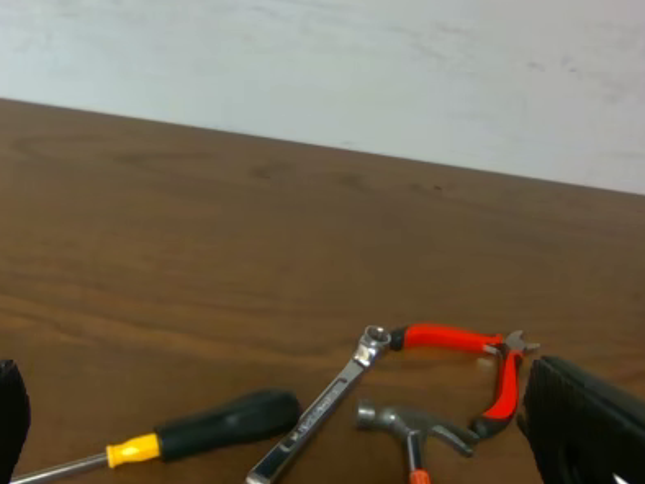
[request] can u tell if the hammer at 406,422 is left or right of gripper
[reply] right
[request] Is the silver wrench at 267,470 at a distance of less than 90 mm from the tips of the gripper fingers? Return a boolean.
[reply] false
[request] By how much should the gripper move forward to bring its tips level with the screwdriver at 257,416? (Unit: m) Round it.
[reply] 0.13 m
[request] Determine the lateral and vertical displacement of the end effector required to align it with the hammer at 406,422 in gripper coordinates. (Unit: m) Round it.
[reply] right: 0.08 m and down: 0.16 m
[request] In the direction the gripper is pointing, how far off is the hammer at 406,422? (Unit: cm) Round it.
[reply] 14 cm
